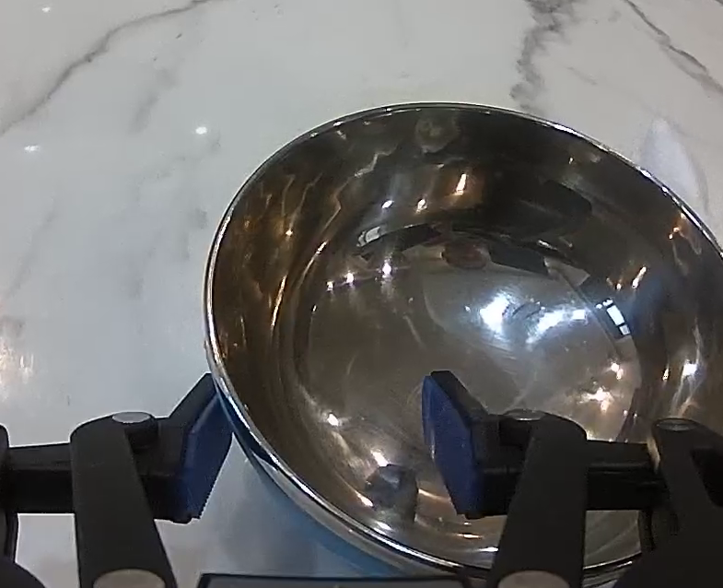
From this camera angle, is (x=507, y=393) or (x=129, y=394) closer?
(x=507, y=393)

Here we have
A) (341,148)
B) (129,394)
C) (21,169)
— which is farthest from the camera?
(21,169)

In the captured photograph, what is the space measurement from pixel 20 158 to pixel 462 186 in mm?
171

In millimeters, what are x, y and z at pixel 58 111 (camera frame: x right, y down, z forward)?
(-125, -73, 257)

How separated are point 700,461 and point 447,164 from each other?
10.8 centimetres

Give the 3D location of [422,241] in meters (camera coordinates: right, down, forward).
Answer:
(0.016, -0.014, 0.178)

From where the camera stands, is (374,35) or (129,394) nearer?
(129,394)

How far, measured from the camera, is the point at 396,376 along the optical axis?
163mm

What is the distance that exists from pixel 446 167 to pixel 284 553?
107 millimetres

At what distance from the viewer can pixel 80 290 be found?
205 mm

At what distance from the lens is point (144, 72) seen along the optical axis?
0.280 meters

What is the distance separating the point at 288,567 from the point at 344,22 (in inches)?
10.21

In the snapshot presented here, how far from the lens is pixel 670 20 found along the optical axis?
1.259ft

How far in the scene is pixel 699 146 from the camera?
29.8 centimetres

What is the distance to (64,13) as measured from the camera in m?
0.306

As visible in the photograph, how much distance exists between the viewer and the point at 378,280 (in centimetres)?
17.3

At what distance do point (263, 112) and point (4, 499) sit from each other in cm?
21.7

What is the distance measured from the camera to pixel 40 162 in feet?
0.783

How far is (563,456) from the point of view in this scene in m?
0.089

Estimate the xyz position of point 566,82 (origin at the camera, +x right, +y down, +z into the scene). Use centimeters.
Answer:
(10.1, -10.1, 31.5)

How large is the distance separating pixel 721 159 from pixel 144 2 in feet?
0.982

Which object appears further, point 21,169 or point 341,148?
point 21,169

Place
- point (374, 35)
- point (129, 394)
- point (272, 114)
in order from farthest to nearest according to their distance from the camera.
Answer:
point (374, 35) → point (272, 114) → point (129, 394)
